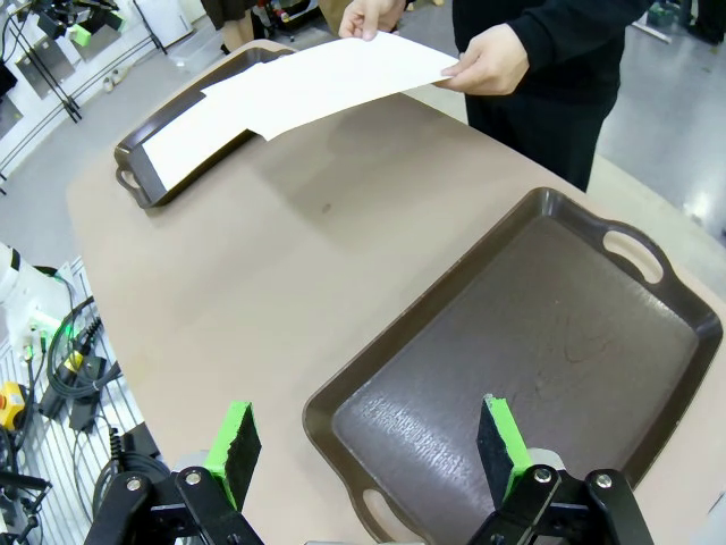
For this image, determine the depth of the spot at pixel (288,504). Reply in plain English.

Maybe 387 mm.

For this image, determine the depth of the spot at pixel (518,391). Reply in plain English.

Maybe 368 mm.

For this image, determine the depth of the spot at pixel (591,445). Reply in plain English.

Maybe 315 mm.

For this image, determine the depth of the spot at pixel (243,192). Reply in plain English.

Maybe 642 mm.

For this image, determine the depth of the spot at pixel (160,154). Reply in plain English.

Maybe 712 mm.

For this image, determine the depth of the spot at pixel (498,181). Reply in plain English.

Maybe 493 mm.

